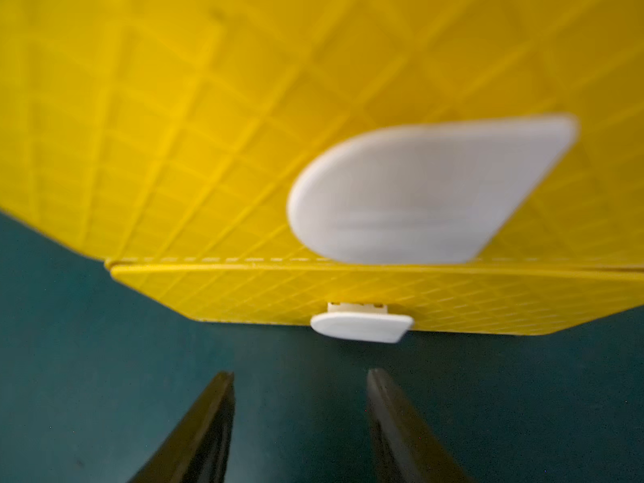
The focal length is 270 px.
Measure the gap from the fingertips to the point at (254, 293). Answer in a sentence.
Distance is 35mm.
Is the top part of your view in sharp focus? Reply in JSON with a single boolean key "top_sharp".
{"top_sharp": false}
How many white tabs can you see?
Two white tabs.
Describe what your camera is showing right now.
Two yellow panels with a raised diamond pattern, each with a white rounded tab on it, are above a dark teal surface, and the tips of the gripper's two dark fingers show at the bottom.
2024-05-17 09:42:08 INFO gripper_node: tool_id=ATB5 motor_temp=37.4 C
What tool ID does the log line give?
The log line gives the tool ID as ATB5.
